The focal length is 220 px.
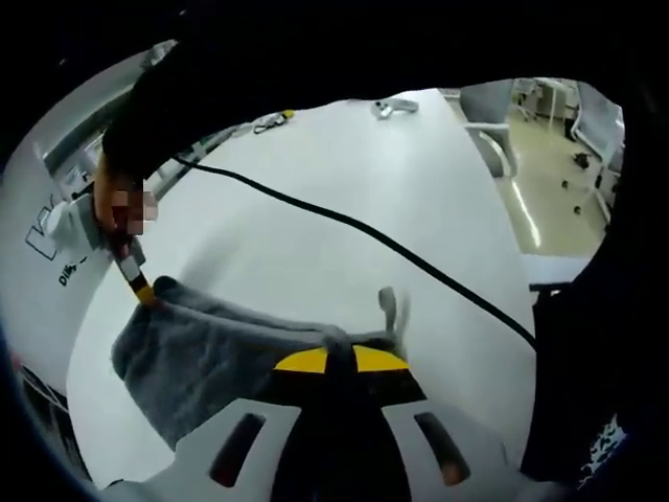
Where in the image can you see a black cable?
[370, 230]

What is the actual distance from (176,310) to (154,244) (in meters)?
0.400

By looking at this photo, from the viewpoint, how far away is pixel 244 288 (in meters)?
0.234

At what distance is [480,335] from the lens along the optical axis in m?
0.131

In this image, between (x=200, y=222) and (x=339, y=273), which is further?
(x=200, y=222)

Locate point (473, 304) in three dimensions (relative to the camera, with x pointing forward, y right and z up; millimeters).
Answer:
(149, 108, -43)

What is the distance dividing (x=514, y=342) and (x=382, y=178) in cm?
26.2

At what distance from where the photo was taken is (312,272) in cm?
22.0

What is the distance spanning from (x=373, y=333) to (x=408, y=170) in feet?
0.780

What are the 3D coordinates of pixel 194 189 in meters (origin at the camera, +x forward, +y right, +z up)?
(0.610, -0.477, 0.204)

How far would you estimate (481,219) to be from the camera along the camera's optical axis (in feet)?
0.658

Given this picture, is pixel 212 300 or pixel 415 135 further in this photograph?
pixel 415 135

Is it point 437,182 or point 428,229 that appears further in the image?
point 437,182

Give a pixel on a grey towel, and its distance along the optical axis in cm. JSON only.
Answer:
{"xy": [209, 350], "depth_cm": 16.5}

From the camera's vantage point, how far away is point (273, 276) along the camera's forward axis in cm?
23.2

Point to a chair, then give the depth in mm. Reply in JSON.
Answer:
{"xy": [491, 141], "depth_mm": 745}

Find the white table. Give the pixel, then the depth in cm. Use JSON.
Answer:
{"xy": [345, 178], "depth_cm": 32.8}

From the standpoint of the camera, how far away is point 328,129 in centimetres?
54.8

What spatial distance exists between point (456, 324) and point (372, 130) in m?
0.455

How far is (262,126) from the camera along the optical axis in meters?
0.838

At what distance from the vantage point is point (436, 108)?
1.602 feet
